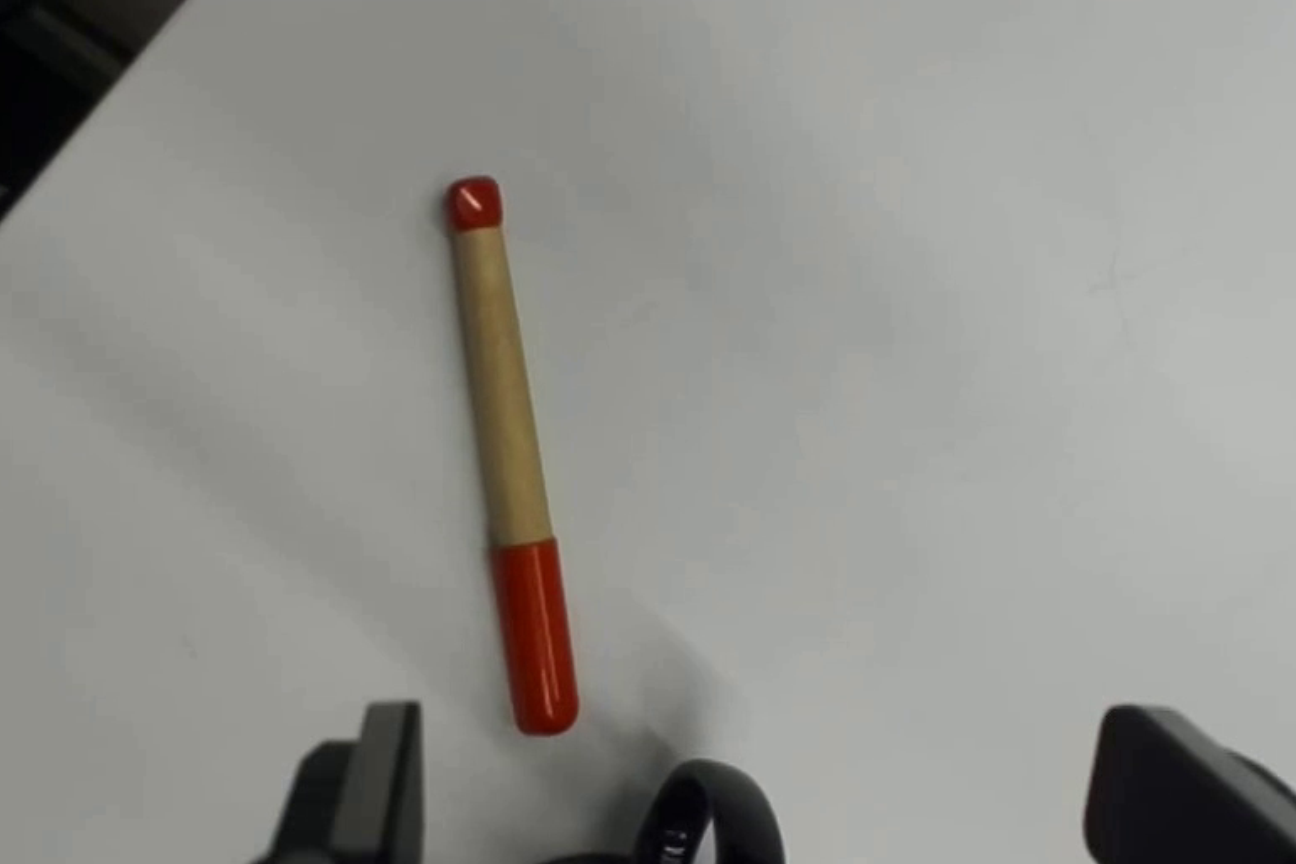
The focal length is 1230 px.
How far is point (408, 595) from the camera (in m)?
0.331
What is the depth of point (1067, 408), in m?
0.324
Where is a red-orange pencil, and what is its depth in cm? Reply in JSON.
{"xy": [519, 519], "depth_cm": 31.4}
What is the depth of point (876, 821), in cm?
34.6
